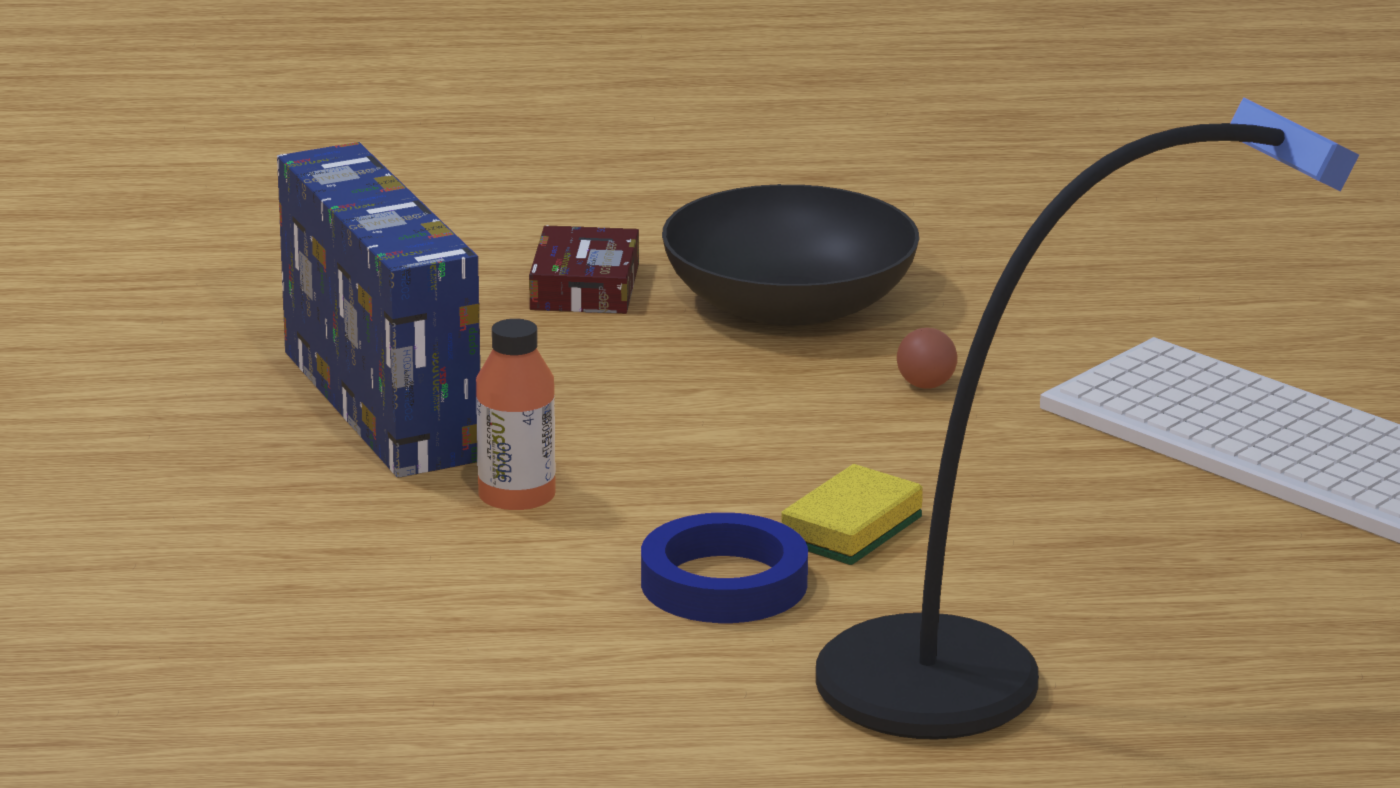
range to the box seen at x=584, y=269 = 3.1 m.
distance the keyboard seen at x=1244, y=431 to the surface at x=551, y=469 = 0.5 m.
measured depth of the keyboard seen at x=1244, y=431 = 2.9 m.
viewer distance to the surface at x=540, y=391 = 2.8 m.
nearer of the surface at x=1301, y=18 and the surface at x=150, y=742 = The surface at x=150, y=742.
